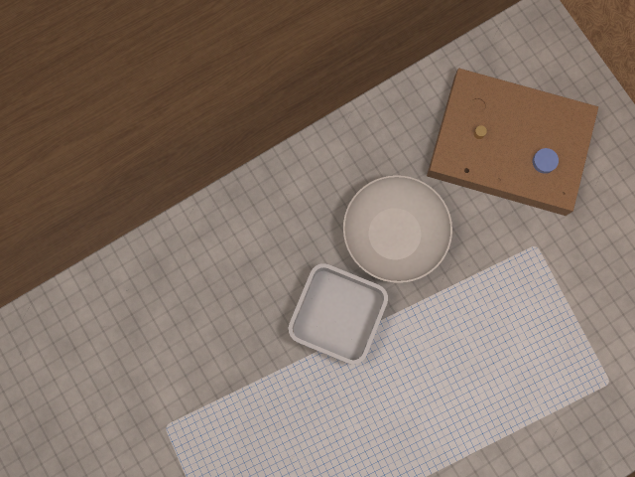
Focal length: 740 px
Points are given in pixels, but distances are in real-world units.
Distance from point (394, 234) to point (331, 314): 6.0 in
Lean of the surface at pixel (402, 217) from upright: 90°
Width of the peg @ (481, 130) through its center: 0.6 in
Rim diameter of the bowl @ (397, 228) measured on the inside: 6.0 in
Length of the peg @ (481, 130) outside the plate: 0.6 in
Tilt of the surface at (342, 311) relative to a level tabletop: 0°
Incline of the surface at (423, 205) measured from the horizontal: 42°
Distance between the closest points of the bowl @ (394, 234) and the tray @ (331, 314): 0.3 in
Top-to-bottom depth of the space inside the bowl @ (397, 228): 1.7 in
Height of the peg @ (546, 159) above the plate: 0.4 in
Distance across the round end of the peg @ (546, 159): 1.4 in
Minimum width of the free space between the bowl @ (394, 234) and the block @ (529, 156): 1.0 in
